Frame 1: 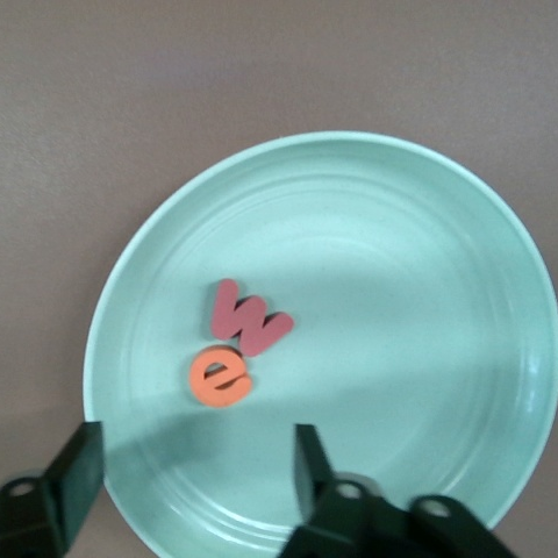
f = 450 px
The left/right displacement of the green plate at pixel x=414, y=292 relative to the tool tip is 9.3 centimeters right.
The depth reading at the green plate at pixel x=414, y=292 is 20.0 centimeters.
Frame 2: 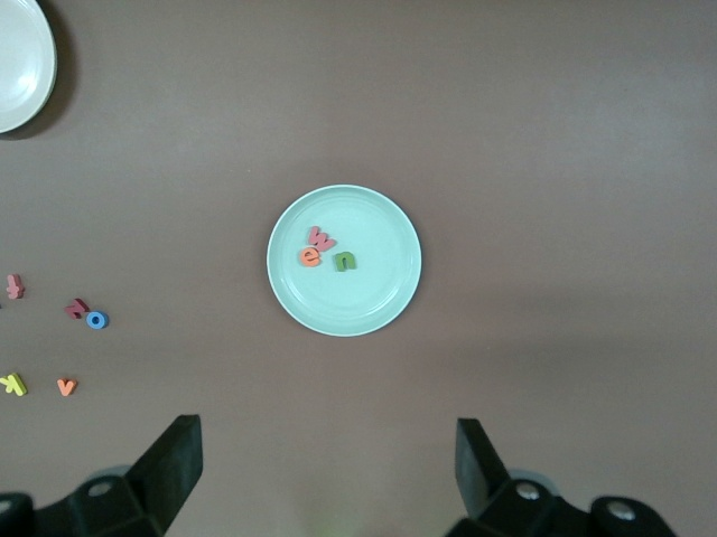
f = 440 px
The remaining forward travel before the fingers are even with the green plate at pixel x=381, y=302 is 42.0 centimeters.
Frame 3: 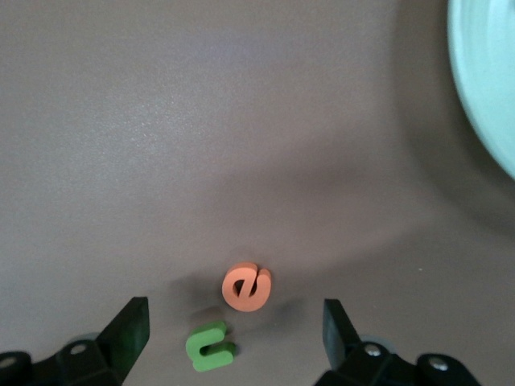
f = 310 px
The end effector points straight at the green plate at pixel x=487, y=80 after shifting 11.5 centimeters right and 11.4 centimeters up.
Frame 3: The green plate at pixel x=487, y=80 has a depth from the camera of 14.1 centimeters.
